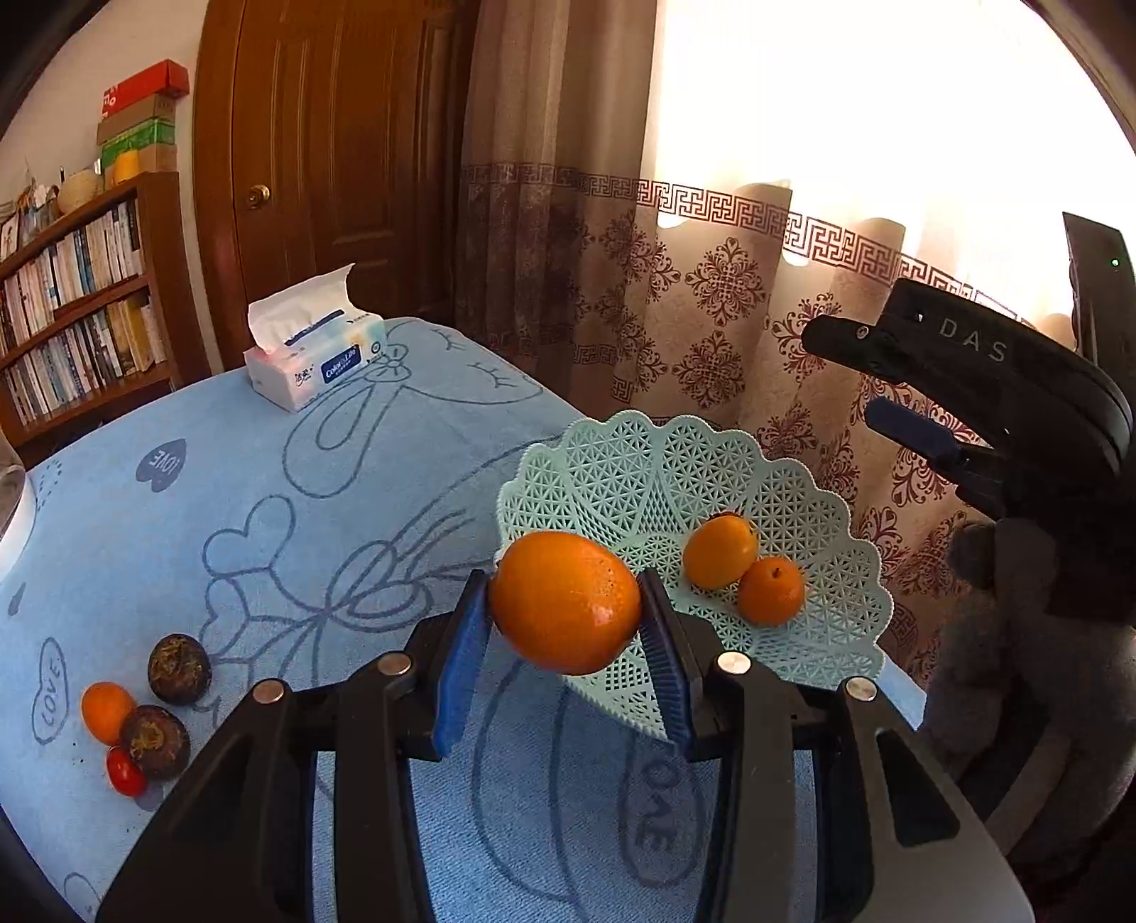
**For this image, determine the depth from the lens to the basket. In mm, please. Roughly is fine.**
284mm

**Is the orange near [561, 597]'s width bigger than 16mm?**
Yes

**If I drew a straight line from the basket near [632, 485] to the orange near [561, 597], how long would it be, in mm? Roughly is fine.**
191mm

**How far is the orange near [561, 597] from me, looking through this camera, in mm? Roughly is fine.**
99mm

